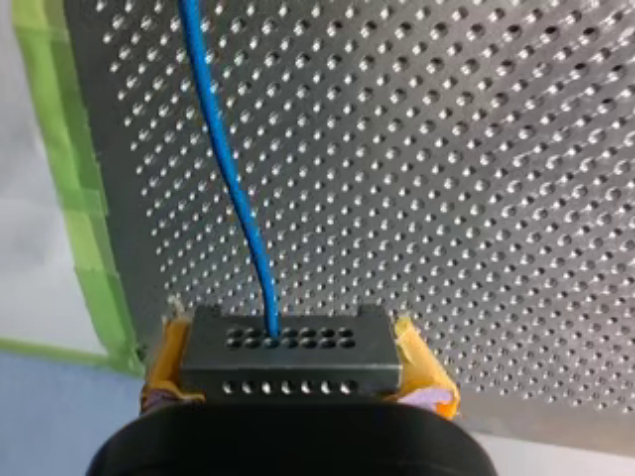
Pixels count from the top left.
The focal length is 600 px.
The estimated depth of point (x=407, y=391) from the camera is 0.113 m.
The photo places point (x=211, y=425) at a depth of 0.080 m.
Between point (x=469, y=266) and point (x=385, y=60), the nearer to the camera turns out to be point (x=385, y=60).
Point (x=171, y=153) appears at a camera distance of 0.438 m.
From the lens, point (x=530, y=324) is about 0.480 m away.
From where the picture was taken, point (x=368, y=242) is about 0.459 m away.
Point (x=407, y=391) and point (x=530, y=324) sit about 0.399 m from each other.
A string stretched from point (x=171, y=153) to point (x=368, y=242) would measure 0.162 m.
